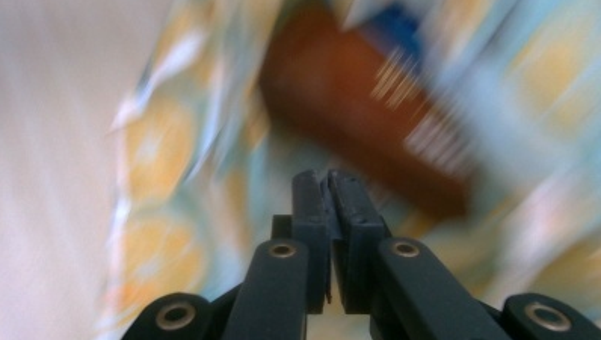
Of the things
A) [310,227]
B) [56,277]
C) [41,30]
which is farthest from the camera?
[41,30]

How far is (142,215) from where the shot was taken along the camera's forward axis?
171 millimetres

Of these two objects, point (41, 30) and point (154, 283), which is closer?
point (154, 283)

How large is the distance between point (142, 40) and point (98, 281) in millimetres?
154

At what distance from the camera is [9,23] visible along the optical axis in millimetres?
213

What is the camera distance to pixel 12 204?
16.8cm

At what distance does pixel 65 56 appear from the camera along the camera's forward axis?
0.21 m

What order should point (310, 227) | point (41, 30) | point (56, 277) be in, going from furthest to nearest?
point (41, 30)
point (56, 277)
point (310, 227)

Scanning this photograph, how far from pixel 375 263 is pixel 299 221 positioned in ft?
0.06

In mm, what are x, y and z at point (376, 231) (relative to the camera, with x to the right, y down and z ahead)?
(18, 14, 76)

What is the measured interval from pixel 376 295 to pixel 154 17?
0.23m

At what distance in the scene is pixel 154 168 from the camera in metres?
0.18

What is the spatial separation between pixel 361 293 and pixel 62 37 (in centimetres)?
24.8

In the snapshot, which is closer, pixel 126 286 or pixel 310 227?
pixel 310 227

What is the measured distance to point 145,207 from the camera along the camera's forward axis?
0.568 feet

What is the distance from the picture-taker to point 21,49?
8.11 inches

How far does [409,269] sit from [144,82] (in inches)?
7.75

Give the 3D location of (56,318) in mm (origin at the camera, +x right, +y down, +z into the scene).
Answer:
(-116, 70, 150)

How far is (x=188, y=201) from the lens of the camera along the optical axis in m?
0.18

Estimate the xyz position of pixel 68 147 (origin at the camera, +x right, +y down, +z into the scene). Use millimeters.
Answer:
(-133, -13, 183)

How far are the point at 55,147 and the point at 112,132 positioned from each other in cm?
3.2

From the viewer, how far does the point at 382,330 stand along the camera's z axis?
0.07 meters

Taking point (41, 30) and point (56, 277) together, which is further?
point (41, 30)
